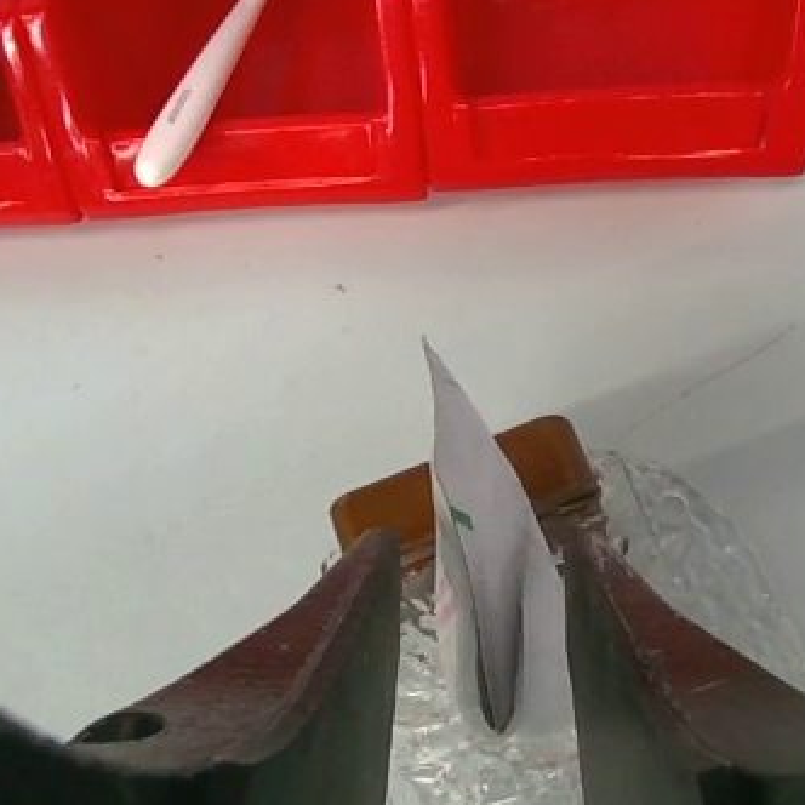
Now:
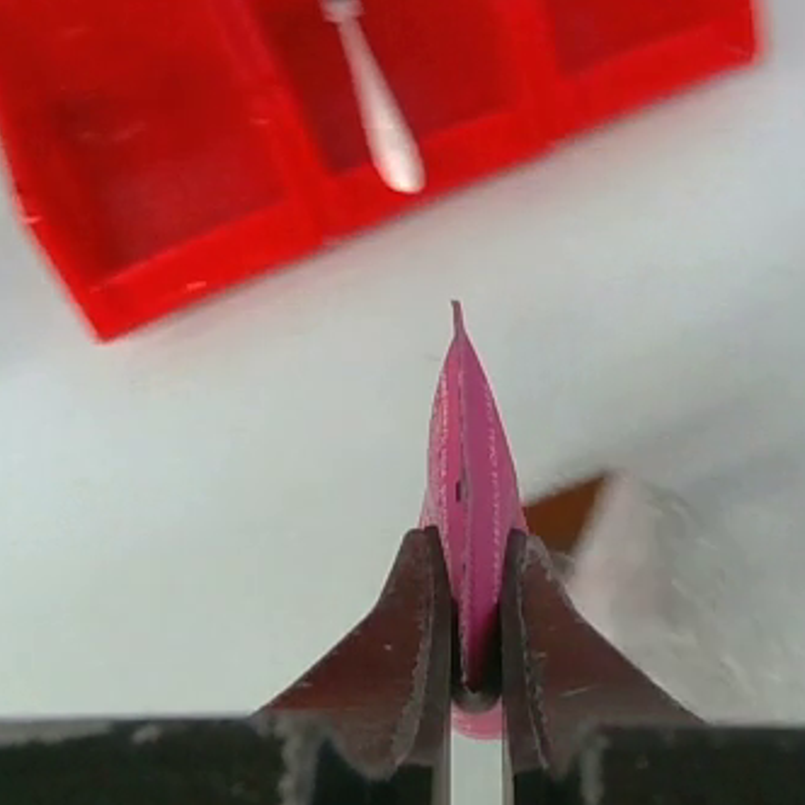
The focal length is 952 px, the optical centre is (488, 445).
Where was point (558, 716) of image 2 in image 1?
on the gripper
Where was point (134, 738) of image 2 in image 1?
on the gripper
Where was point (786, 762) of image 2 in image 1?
on the gripper
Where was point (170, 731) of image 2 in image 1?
on the gripper
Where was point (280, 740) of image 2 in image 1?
on the gripper
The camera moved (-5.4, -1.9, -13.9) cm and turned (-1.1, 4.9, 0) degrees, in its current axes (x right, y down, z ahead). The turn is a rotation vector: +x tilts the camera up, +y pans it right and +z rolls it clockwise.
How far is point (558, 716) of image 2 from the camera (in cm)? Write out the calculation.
In image 1: it moves with the camera, so can't triangulate
Depth ≈ 7.8 cm
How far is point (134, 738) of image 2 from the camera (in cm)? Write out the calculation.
In image 1: it moves with the camera, so can't triangulate
Depth ≈ 3.5 cm
